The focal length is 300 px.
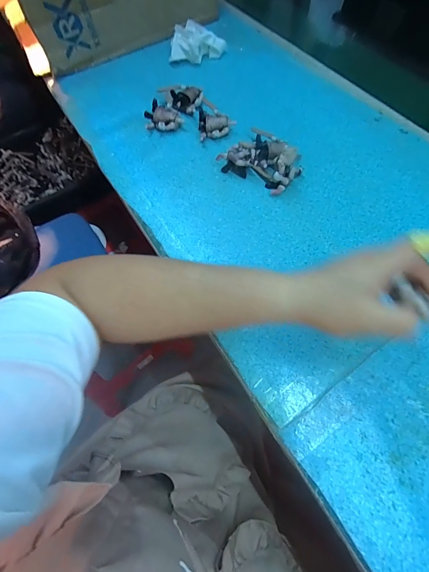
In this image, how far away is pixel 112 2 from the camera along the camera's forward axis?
538 mm

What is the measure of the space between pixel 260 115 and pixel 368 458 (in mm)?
501

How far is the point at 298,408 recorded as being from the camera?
0.30 meters

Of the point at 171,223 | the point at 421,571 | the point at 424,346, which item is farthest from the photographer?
the point at 171,223

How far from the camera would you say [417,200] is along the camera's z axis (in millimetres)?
405

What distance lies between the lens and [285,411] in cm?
30.5

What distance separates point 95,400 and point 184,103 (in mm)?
743

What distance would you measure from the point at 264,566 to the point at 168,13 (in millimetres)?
893

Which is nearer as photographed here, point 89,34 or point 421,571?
point 421,571

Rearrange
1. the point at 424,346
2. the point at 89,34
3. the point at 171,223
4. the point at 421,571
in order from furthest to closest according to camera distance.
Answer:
the point at 89,34 → the point at 171,223 → the point at 424,346 → the point at 421,571

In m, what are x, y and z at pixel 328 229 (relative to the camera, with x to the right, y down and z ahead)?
(0.148, -0.074, 0.396)

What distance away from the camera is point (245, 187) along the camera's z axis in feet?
1.44

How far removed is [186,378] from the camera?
52.2 cm

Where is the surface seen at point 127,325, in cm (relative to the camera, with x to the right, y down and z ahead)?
(-7.7, 3.5, 27.1)

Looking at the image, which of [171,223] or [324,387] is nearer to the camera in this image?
[324,387]

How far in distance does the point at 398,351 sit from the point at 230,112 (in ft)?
1.44

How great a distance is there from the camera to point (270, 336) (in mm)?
341

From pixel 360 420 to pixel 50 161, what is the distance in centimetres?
96.0

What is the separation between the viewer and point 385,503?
10.46 inches

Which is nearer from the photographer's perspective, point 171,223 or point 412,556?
point 412,556

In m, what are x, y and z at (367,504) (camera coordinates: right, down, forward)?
(0.134, 0.191, 0.267)

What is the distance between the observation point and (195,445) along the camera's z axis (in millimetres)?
410

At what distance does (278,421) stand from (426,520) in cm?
14.0
